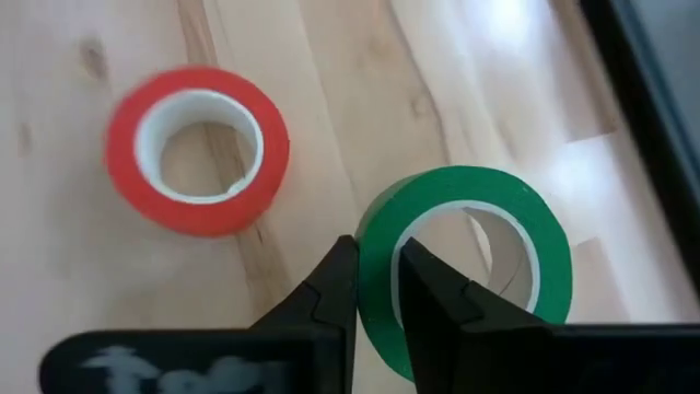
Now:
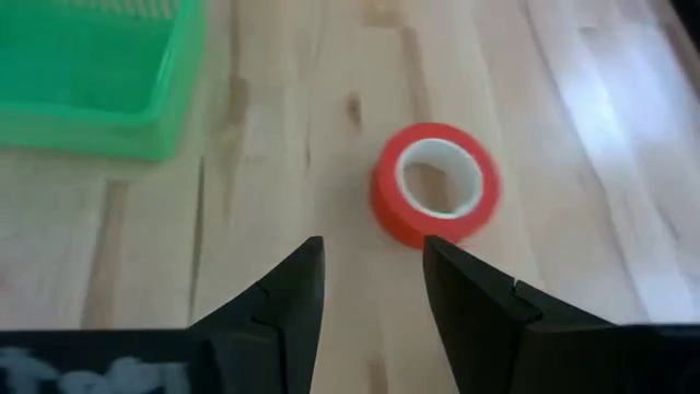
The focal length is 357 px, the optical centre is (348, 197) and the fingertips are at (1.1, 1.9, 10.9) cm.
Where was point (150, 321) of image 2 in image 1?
out of view
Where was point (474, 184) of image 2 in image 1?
[257, 145]
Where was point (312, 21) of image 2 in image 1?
out of view
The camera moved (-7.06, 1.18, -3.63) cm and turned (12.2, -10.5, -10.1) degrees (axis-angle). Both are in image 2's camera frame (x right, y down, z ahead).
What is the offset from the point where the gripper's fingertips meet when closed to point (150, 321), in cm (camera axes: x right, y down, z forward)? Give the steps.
Match in image 1: out of view, so can't triangulate
Depth ≈ 15.3 cm
Right of the camera = (x − centre x) × depth / focal length = (150 − 348) × 15.3 / 357 = -8.5 cm
Down from the camera = (y − centre y) × depth / focal length = (321 − 197) × 15.3 / 357 = 5.3 cm
Offset = (right, down, depth) − fingertips = (-8.5, 5.3, 15.3) − (1.1, 1.9, 10.9) = (-9.6, 3.4, 4.4) cm
Between the fingers? no
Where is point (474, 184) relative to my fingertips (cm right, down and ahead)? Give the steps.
Match in image 1: (257, 145)
Lens distortion: small
Corrected for the turn = (257, 145) rotated by (-12.2, 10.5, 10.1) degrees = (328, 213)
Disparity in x = 328 − 474 = -146 px
Pixels from centre = 328 − 348 = -20 px
Depth = (focal length × move right − pixels from centre × move ahead) / disparity = (357 × (-7.06) − (-20) × (-3.63)) / (-146) = (-2520.42 − 72.6) / (-146) = -2593.02 / (-146) = 17.8 cm
Right of the camera = (x − centre x) × depth / focal length = (474 − 348) × 17.8 / 357 = 6.3 cm
Down from the camera = (y − centre y) × depth / focal length = (184 − 197) × 17.8 / 357 = -0.6 cm
Offset = (right, down, depth) − fingertips = (6.3, -0.6, 17.8) − (1.1, 1.9, 10.9) = (5.2, -2.5, 6.9) cm
Between the fingers? no
